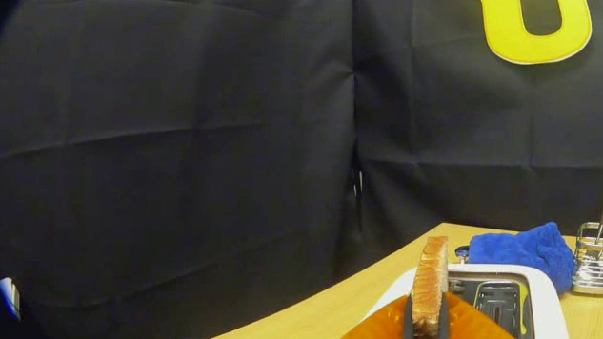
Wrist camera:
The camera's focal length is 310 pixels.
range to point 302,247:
36.5 in.
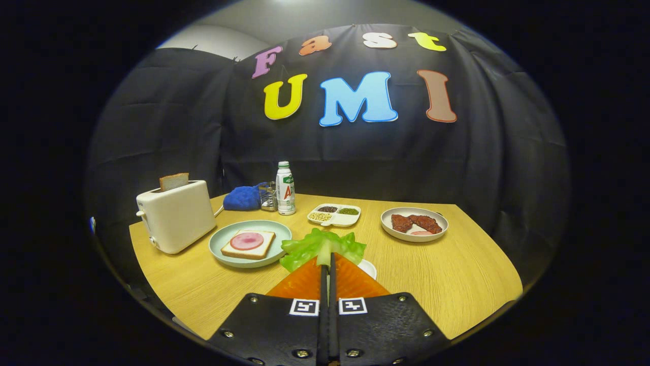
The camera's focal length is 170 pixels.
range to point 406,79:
20.3 in.
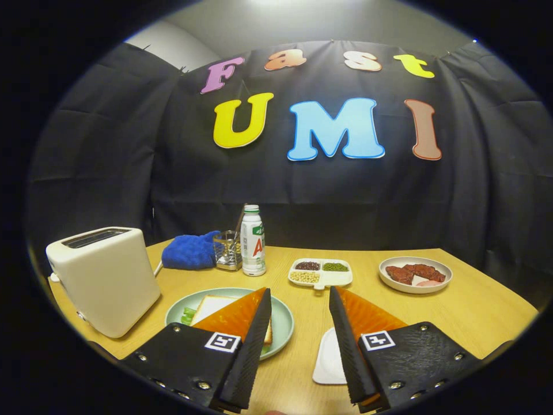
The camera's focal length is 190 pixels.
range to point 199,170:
33.1 in.
